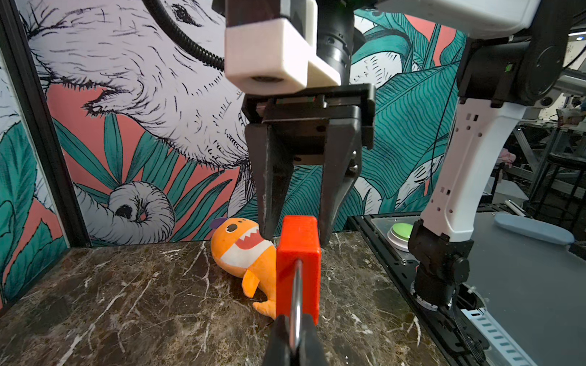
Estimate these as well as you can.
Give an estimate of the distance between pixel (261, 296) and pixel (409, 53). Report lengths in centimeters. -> 64.1 centimeters.
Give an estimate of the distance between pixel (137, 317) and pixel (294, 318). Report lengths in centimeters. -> 45.5 centimeters.
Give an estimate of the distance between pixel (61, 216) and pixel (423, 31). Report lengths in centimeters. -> 97.6 centimeters.
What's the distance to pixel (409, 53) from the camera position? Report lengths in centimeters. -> 62.1 centimeters.
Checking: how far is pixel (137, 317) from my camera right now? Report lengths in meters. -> 0.410 meters.
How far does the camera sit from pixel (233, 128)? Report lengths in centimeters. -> 60.0 centimeters.
